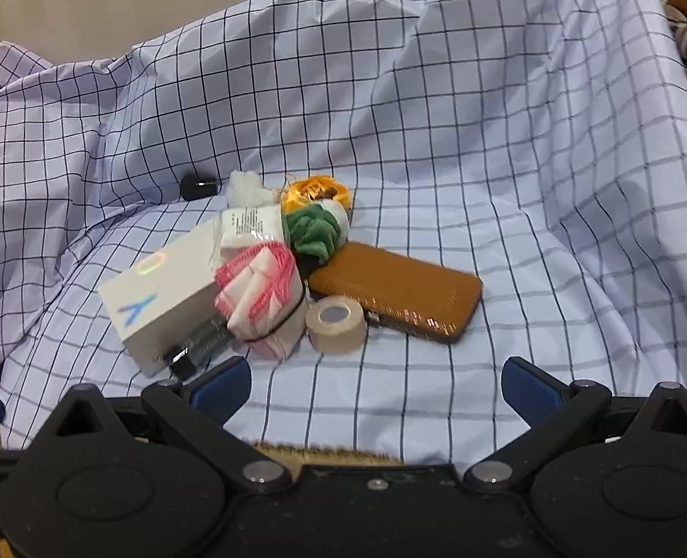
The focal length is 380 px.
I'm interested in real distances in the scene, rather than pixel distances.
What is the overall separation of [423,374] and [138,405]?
0.788ft

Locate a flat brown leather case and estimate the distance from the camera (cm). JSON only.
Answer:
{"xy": [402, 293], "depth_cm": 34.8}

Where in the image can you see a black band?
[288,320]

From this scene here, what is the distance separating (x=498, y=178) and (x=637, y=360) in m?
0.301

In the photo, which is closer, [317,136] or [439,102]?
[439,102]

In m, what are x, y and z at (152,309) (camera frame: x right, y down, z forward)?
(-0.170, 0.028, 0.316)

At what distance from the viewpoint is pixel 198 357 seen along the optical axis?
32.3cm

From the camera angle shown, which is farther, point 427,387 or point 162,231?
point 162,231

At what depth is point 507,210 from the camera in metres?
0.436

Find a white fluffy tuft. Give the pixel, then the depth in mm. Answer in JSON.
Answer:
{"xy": [246, 187], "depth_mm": 471}

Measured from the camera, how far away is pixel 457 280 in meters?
0.350

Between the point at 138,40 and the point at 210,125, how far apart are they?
0.208 metres

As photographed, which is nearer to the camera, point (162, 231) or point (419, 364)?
point (419, 364)

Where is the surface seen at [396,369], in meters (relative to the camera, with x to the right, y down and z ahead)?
(0.041, 0.071, 0.298)

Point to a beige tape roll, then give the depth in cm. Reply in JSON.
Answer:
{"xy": [336, 324], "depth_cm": 31.9}

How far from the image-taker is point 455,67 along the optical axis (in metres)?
0.416

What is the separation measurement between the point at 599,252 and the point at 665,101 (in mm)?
168

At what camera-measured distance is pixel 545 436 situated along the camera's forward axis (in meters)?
0.062

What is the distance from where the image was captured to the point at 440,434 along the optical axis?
0.867ft

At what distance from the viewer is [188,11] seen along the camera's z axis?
1.464 ft

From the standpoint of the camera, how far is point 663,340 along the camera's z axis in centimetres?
23.7

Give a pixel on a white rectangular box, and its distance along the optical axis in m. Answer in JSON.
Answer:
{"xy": [161, 297], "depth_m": 0.326}
